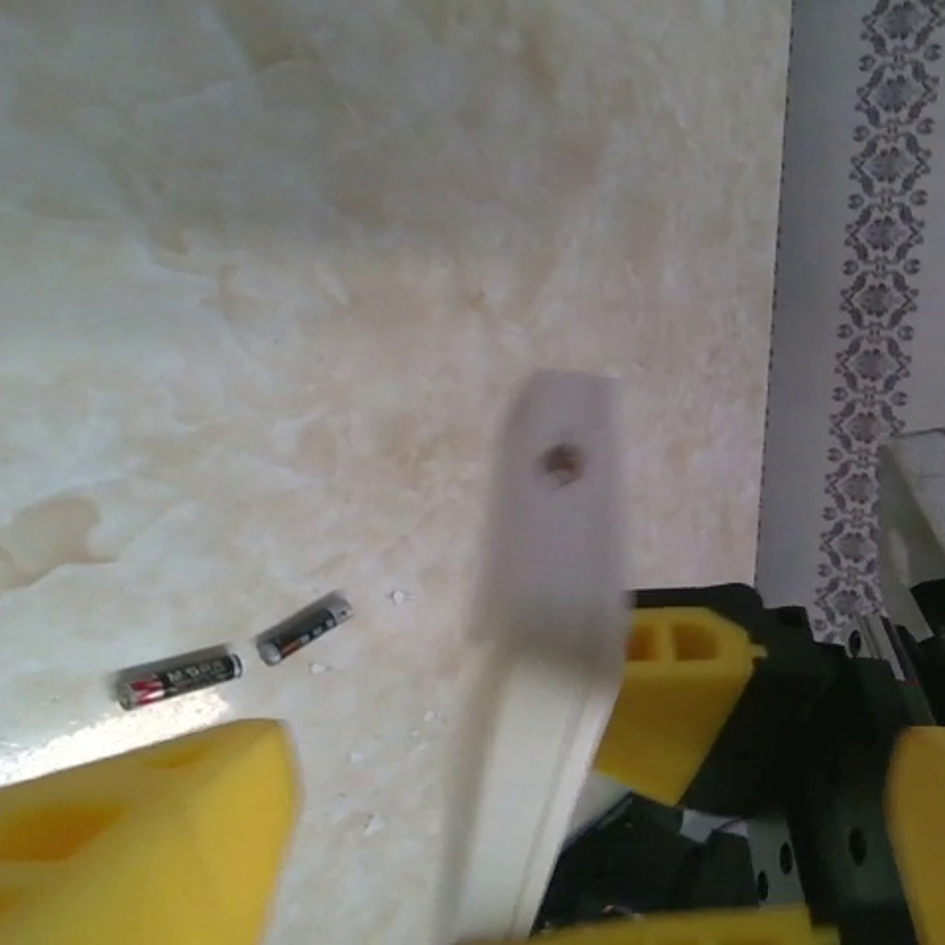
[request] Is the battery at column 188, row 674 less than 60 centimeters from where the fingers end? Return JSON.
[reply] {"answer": true}
